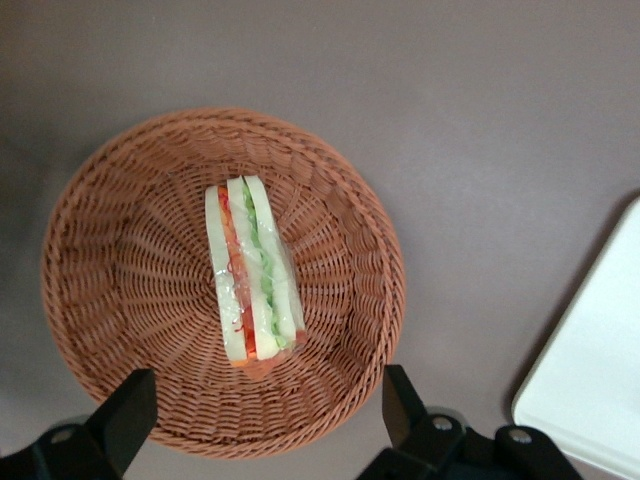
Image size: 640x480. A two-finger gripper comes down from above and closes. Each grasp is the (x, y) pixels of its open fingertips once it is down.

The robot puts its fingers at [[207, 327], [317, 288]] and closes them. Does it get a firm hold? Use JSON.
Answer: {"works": true}

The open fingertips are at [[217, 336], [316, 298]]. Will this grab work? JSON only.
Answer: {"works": true}

